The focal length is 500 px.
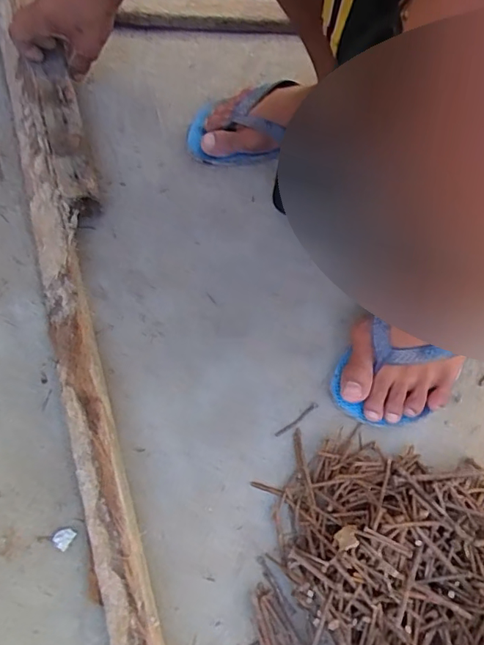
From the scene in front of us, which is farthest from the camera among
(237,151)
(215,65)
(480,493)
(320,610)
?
(215,65)

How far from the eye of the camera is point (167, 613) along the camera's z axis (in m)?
0.401

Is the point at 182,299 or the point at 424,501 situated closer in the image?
the point at 424,501

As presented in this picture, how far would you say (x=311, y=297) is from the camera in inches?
20.39

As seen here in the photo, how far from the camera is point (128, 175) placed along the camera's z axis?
1.920ft

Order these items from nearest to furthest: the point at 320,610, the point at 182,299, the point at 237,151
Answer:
1. the point at 320,610
2. the point at 182,299
3. the point at 237,151

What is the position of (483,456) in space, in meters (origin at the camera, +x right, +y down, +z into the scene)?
(0.220, 0.122, 0.452)

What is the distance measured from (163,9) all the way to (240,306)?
45.0 cm

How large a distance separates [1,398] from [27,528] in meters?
0.125

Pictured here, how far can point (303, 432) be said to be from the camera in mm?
461

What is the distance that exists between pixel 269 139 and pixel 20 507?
450mm

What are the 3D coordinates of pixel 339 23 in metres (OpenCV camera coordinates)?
(0.081, -0.247, 0.410)

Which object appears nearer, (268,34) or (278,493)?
(278,493)

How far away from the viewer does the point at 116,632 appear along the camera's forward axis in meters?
0.373

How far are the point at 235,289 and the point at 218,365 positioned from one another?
0.086 metres

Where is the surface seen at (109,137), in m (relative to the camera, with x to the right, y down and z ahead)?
(-0.161, -0.225, 0.604)

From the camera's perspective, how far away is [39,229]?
0.528 m

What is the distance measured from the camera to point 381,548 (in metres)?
0.377

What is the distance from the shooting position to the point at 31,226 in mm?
561

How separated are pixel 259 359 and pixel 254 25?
0.479 metres

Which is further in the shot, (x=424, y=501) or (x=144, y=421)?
(x=144, y=421)

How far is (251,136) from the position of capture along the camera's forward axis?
56.4 centimetres

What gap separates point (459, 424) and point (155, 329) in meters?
0.306
